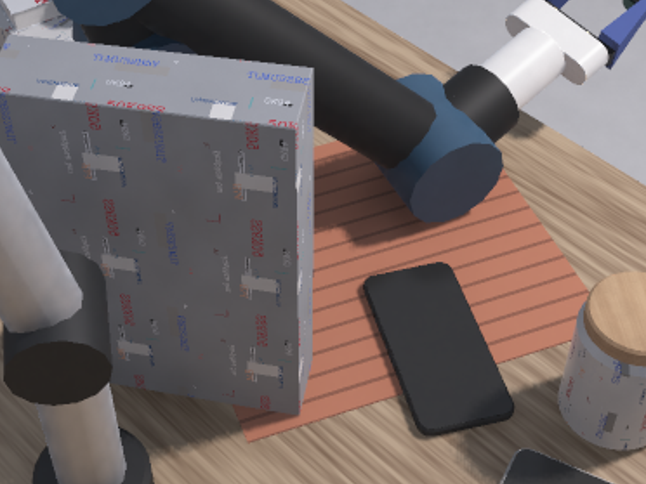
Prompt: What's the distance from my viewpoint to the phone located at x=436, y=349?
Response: About 940 millimeters.

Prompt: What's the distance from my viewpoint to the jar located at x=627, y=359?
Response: About 821 millimeters.

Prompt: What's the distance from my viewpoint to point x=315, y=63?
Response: About 913 millimeters.

